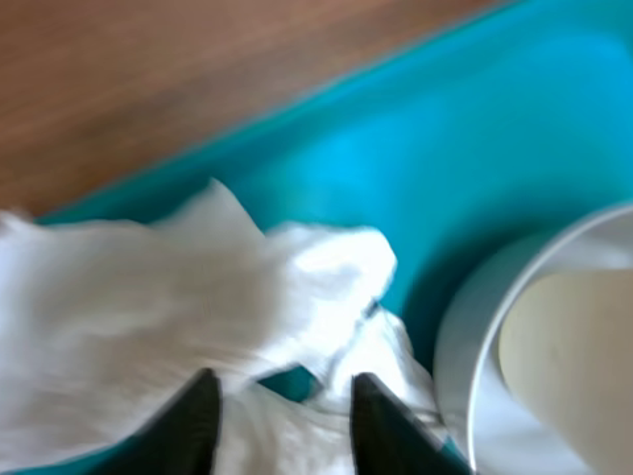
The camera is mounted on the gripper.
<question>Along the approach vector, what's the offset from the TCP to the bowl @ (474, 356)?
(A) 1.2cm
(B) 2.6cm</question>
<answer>(B)</answer>
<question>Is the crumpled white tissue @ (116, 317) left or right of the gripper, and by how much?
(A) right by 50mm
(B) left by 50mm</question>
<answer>(B)</answer>
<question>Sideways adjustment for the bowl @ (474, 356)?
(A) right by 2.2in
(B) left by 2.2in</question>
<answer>(A)</answer>
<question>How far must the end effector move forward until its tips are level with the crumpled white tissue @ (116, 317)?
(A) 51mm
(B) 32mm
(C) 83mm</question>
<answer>(B)</answer>
